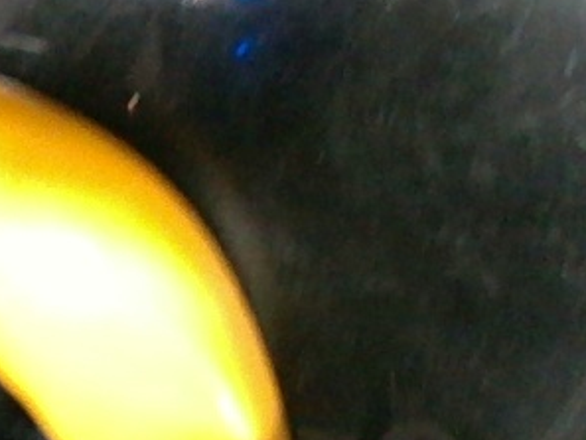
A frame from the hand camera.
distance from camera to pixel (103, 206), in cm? ~11.0 cm.
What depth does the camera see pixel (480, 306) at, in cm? ~15.1 cm.
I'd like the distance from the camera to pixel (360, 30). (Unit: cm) ~13.3 cm.
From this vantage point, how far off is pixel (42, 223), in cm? ~10.6 cm.
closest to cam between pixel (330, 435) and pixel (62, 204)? Pixel (62, 204).
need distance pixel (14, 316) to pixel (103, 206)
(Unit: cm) ~2.1 cm.
